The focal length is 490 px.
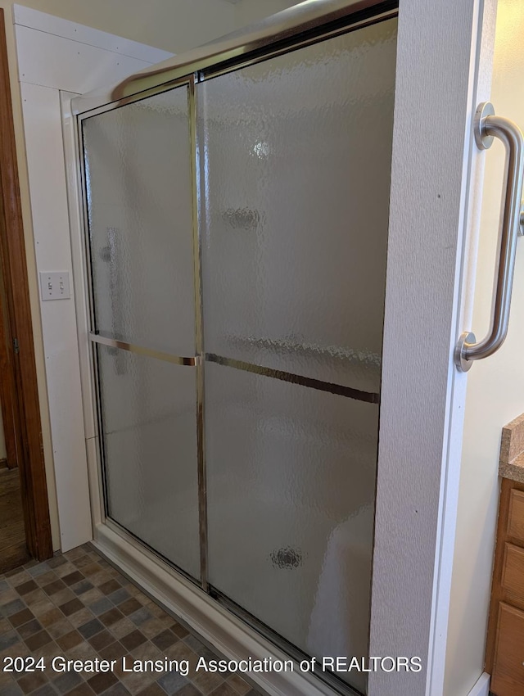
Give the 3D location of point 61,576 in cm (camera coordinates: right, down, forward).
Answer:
(-82, 94, 203)

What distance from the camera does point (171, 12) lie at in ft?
7.52

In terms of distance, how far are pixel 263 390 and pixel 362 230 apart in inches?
21.5

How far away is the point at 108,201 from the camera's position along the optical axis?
75.1 inches

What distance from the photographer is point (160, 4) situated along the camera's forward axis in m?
2.23

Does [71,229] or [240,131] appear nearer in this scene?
[240,131]

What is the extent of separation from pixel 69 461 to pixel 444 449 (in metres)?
1.71

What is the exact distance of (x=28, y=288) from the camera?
1928 millimetres

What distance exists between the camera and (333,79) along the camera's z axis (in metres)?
1.14

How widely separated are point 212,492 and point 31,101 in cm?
159

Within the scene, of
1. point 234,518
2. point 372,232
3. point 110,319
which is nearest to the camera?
point 372,232

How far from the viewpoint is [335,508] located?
130 centimetres

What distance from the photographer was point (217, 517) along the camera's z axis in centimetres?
166

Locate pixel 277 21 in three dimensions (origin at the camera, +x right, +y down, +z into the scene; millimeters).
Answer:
(38, -779, 1178)

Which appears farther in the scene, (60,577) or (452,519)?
(60,577)

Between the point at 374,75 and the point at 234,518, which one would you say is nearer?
the point at 374,75

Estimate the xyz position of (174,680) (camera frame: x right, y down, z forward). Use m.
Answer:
(-0.27, 1.05, 1.55)

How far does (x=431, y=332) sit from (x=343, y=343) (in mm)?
332

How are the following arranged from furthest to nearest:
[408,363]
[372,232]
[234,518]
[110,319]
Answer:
[110,319] → [234,518] → [372,232] → [408,363]

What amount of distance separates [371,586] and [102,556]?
1.40m

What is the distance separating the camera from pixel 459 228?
2.73 ft

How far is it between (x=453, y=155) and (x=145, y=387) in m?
1.40

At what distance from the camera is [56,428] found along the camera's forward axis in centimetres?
208
